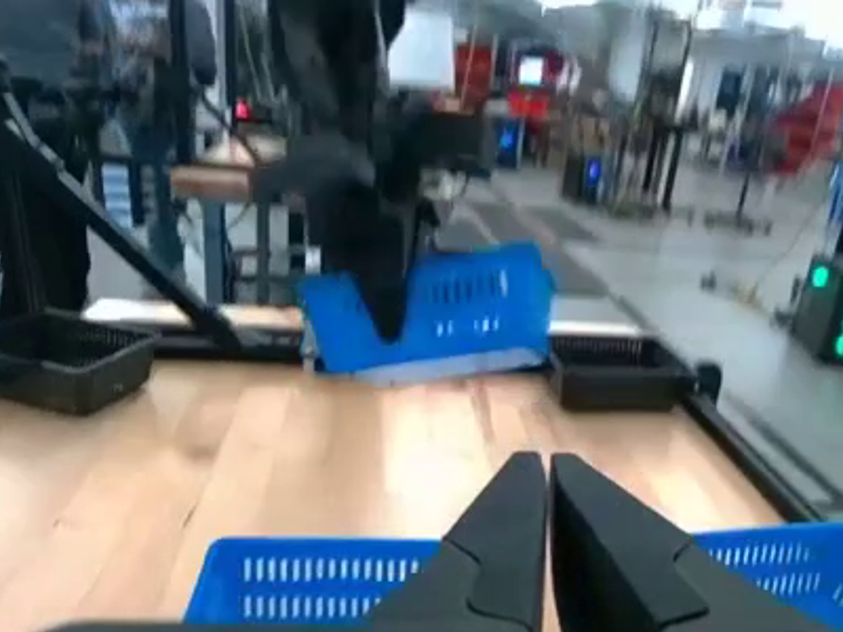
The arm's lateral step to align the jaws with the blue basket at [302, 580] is 11.0 centimetres to the left.
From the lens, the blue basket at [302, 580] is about 39.3 centimetres away.
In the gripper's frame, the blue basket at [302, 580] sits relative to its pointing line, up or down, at 19.4 centimetres down.
